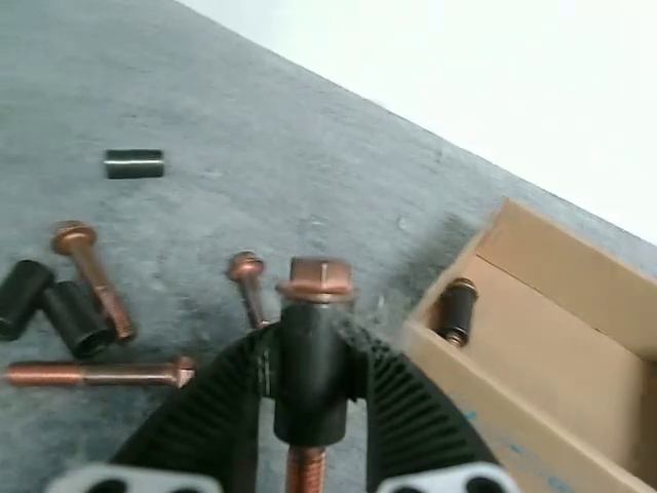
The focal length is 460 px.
For this image, is the point at [462, 51] less than 20 cm away from the camera?
Answer:
No.
At what distance from the camera does the point at [564, 258] appear? Tell me briefly.
Answer:
Estimated at 30 cm.
Say whether the point at [319, 197] sits closer to the lens than the point at [593, 103] does.
Answer:
Yes.
